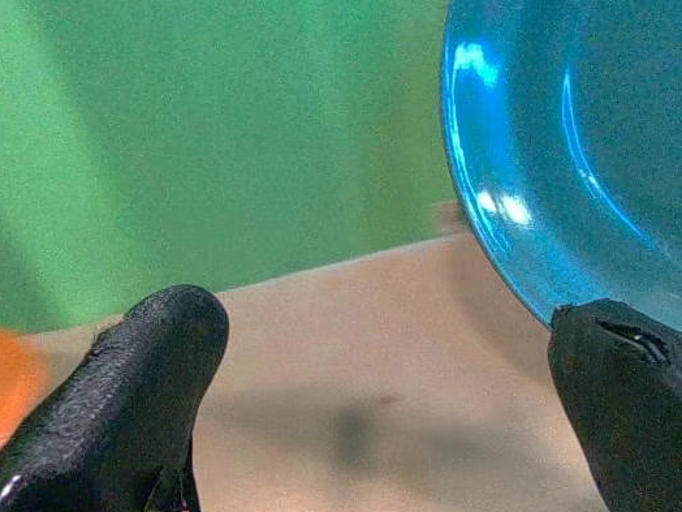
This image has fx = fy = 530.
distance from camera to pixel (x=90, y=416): 6.2 centimetres.
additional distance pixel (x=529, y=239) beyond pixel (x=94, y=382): 12.2 centimetres.
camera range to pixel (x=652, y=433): 7.0 centimetres.
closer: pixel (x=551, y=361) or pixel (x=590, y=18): Pixel (x=551, y=361).
